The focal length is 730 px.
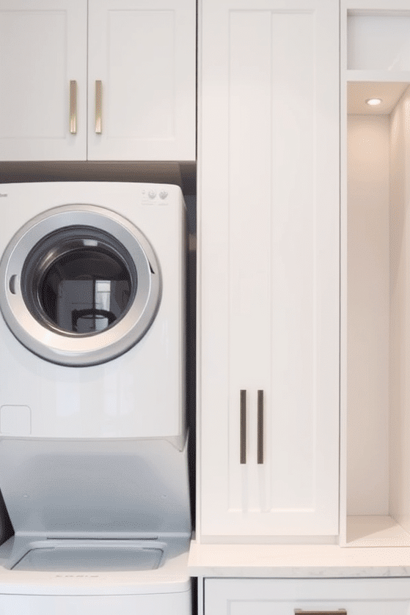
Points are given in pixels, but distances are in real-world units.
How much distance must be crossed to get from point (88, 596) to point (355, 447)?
1097mm

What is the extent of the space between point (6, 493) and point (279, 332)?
0.94 m

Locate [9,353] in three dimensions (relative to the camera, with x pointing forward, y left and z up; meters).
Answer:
(1.97, 0.52, -0.13)

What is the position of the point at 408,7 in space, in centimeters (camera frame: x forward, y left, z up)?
(223, -59, 86)

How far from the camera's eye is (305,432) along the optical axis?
2111 mm

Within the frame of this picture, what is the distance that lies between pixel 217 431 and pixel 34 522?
25.4 inches

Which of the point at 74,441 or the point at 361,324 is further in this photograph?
the point at 361,324

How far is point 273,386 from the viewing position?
2.12 meters

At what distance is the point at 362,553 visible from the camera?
6.59 ft

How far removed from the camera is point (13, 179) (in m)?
2.43

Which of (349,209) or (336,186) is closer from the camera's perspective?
(336,186)

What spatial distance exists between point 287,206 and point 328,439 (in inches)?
27.0

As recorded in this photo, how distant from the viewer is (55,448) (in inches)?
80.0

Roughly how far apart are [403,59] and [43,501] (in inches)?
67.0

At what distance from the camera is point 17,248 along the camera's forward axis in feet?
6.55

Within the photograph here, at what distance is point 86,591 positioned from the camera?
1.81 metres

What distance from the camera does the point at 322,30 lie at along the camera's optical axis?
221cm

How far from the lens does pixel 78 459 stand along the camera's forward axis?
6.81 feet

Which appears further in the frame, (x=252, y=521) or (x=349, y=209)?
(x=349, y=209)

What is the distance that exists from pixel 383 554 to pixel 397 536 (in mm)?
200

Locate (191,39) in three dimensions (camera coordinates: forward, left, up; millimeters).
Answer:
(2222, 36, 760)
